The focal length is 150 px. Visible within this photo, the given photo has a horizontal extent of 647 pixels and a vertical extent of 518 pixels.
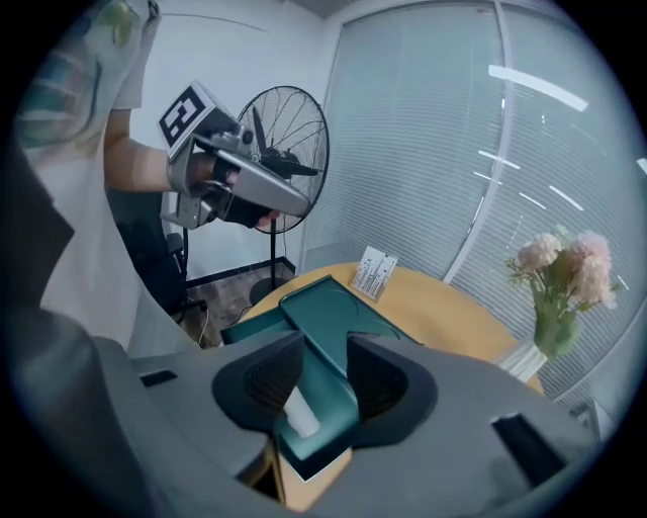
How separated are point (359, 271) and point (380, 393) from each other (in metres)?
0.38

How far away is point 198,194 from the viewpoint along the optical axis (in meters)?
0.13

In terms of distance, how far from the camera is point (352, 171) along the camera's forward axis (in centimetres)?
84.4

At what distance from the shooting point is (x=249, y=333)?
25.3cm

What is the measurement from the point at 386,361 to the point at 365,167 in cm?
92.4

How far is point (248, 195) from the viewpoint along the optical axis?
0.12 metres

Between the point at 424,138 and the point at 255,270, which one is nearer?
the point at 424,138

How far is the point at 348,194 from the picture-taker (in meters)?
0.91

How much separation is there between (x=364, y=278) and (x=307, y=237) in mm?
967

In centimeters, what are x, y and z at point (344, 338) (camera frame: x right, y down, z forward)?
(3.3, 13.4, 23.4)

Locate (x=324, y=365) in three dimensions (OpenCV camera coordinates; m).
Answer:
(-0.001, 0.191, 0.236)

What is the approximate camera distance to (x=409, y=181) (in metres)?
0.62

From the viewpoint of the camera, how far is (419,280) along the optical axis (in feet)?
1.83

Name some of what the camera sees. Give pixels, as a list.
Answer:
- white cylinder (299, 415)

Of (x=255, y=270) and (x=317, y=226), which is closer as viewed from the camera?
(x=317, y=226)

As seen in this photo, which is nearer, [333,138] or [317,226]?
[333,138]

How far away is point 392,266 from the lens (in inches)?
15.11

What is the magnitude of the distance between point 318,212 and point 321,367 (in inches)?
41.85
